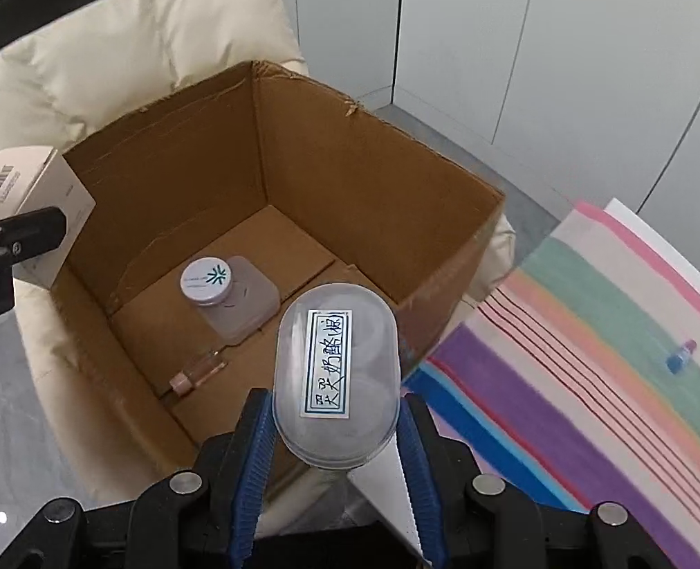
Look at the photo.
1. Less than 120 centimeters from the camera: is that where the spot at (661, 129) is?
Yes.
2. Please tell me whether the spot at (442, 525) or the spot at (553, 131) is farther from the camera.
The spot at (553, 131).
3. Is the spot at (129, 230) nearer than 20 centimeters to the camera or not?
No.
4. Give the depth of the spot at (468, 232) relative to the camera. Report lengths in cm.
Roughly 32.4 centimeters.
